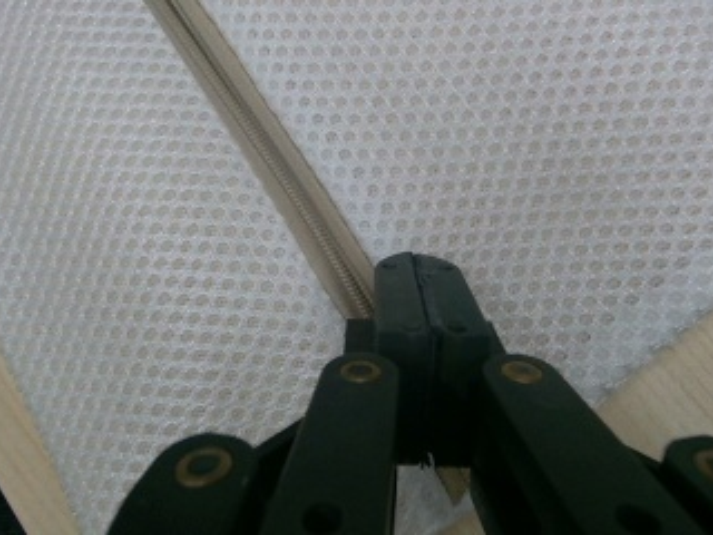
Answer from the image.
- How far away from the viewer does the spot at pixel (x=248, y=59) sit?
- The depth is 12.4 centimeters.
- Tell me how far into the scene the spot at pixel (x=12, y=446) sits, measured from the camera.
- I'd estimate 12.3 centimeters.
- What is the true 3D distance from the spot at pixel (x=455, y=27) to the spot at pixel (x=567, y=43)?
- 2.7 centimeters or so.
- How far is the spot at pixel (x=159, y=119) located from the spot at pixel (x=12, y=446)?
- Approximately 9.0 centimeters.
- What's the range from the camera to the spot at pixel (x=264, y=150)?
- Its depth is about 12.1 centimeters.
- camera to the spot at pixel (x=567, y=43) distance pls
- Somewhere near 11.3 centimeters.
- Let me know the depth of the spot at pixel (x=159, y=119).
- About 12.5 centimeters.
